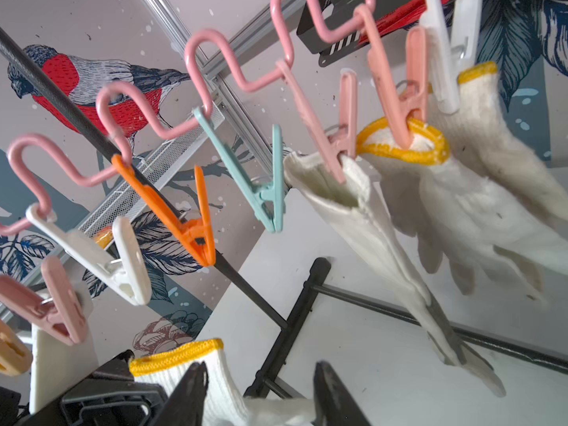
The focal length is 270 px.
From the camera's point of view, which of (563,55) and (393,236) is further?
(563,55)

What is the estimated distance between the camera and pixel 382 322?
0.45 m

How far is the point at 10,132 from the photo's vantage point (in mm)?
471

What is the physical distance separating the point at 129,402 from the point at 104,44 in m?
0.70

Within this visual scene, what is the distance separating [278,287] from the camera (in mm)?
630

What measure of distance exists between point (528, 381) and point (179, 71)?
2.809 ft

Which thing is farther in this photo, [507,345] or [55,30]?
[55,30]

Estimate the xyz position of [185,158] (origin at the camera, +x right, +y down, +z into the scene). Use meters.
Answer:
(-0.235, -0.121, 0.614)

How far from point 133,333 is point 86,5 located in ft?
2.36

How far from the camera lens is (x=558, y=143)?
49.6 centimetres

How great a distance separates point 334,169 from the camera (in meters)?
0.17

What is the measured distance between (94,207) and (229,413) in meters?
0.59

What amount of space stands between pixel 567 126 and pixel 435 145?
487 mm

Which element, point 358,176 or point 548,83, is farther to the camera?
point 548,83

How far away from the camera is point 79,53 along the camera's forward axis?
54.8 centimetres

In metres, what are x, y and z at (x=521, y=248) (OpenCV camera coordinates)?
(0.161, 0.023, 0.201)

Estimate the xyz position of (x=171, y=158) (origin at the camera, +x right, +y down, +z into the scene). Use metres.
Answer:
(-0.280, -0.126, 0.640)

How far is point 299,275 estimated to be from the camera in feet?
2.02

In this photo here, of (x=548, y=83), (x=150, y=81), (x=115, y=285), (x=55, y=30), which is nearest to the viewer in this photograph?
(x=115, y=285)

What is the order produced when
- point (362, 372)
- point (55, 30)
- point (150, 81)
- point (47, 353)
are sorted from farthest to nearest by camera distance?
point (150, 81)
point (55, 30)
point (362, 372)
point (47, 353)

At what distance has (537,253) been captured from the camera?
0.654 feet

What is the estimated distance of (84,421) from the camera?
0.544ft

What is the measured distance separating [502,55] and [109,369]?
646mm
